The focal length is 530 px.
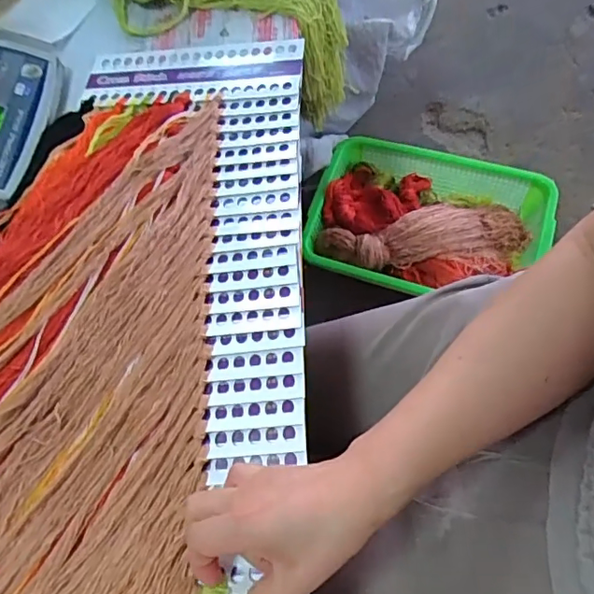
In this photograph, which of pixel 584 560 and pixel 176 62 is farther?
pixel 176 62

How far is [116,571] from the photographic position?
14.53 inches

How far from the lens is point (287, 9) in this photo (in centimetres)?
57.5

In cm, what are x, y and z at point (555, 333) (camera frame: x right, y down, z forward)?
(16.4, 2.3, 33.5)

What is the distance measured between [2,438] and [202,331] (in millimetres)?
167

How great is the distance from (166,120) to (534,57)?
1.148 meters

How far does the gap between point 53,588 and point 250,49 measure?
0.526m

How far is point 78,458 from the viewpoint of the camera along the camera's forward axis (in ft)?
1.305

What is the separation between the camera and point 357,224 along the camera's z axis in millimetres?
1077

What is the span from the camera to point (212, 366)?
43.2 cm

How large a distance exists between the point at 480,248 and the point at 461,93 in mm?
498

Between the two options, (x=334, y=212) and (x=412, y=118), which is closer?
(x=334, y=212)

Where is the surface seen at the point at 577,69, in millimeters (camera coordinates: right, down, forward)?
(658, -533, 1240)

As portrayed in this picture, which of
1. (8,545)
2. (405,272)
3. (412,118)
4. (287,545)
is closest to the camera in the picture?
(287,545)

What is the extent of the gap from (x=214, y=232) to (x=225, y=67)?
206mm

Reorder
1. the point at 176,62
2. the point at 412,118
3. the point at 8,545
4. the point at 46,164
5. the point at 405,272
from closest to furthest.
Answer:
the point at 8,545
the point at 46,164
the point at 176,62
the point at 405,272
the point at 412,118

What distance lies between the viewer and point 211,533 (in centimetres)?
33.9

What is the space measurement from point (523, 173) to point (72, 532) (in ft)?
3.258

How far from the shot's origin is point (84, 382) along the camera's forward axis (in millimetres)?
418

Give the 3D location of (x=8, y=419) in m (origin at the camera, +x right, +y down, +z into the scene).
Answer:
(-0.217, 0.093, 0.399)

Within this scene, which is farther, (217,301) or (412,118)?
(412,118)

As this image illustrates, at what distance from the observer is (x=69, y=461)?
0.396 m

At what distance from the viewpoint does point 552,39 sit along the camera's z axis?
54.27 inches
